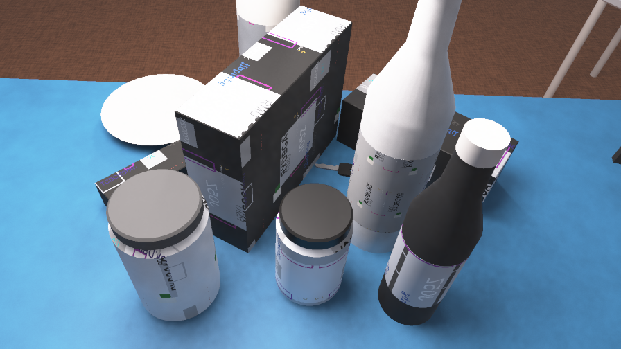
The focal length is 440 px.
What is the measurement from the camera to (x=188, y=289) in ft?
1.273

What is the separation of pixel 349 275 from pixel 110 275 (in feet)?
0.810

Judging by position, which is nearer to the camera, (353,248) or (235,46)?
(353,248)

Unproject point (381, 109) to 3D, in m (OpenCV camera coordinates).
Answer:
(0.058, -0.053, 0.361)

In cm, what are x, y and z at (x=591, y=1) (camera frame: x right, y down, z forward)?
(148.8, -91.5, 235.3)

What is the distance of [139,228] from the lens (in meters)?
0.332

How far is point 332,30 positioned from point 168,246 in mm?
282

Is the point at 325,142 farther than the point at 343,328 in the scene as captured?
Yes

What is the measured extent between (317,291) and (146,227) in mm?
172

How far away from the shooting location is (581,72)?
6.217 feet

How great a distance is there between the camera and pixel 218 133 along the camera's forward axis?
0.363 meters

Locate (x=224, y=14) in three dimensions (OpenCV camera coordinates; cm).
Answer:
(-39.3, -73.2, 202.7)

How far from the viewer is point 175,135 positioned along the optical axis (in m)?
0.581

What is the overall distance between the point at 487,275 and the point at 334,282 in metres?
0.180

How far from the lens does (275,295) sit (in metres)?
0.452

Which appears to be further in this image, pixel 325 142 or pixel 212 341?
pixel 325 142

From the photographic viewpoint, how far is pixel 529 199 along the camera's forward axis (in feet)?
1.842

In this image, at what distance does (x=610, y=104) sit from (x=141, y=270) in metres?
0.729

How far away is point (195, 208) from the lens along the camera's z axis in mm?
347

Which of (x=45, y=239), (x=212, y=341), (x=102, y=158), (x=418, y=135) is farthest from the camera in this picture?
(x=102, y=158)

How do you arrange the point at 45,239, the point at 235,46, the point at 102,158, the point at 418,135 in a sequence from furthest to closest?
the point at 235,46, the point at 102,158, the point at 45,239, the point at 418,135

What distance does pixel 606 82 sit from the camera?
1.854 meters

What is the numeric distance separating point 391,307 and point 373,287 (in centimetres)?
3.8
